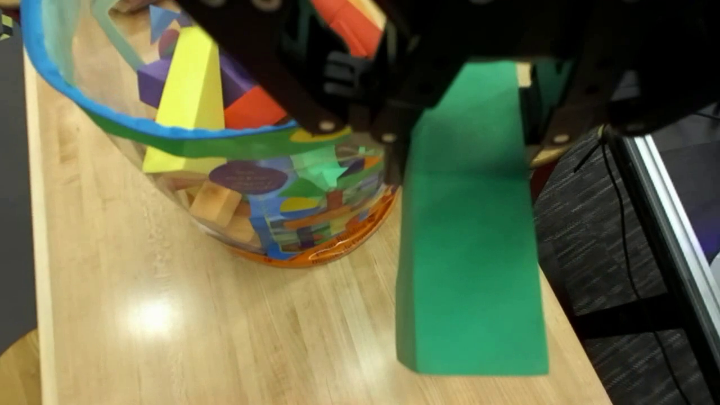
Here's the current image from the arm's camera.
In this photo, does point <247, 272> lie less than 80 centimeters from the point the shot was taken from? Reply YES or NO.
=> YES
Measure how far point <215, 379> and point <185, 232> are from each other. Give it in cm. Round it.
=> Roughly 13 centimeters in a straight line.
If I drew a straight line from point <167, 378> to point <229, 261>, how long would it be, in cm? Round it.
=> Approximately 10 centimeters.
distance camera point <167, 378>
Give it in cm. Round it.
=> I'd say 32 centimeters.
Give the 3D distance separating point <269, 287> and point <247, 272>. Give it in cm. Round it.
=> Approximately 2 centimeters.
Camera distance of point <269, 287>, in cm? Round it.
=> Looks like 34 centimeters.
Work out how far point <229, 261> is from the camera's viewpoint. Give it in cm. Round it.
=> It's roughly 35 centimeters from the lens.
